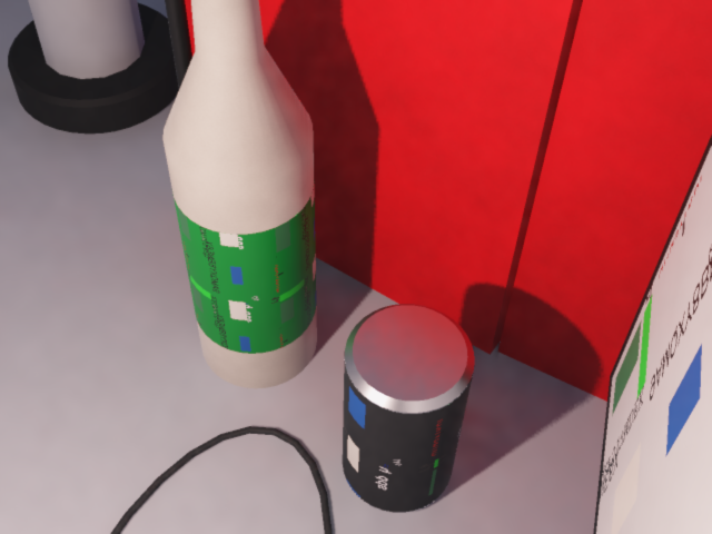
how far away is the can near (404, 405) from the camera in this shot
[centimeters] 46.6 cm
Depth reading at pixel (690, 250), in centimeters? 34.2 cm
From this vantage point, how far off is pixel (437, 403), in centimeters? 46.7 cm
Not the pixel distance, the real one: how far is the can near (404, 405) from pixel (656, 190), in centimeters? 16.2 cm
